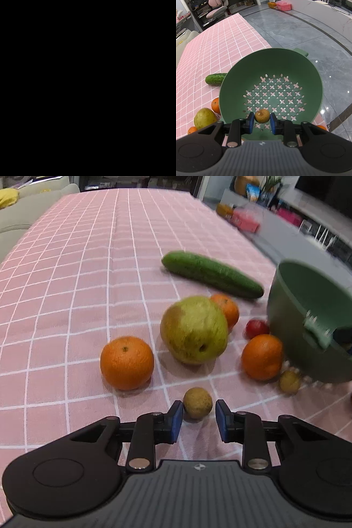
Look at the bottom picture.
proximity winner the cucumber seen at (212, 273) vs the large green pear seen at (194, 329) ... large green pear
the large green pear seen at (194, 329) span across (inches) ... 2.4
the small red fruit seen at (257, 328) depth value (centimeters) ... 24.6
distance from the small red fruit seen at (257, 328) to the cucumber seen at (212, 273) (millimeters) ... 108
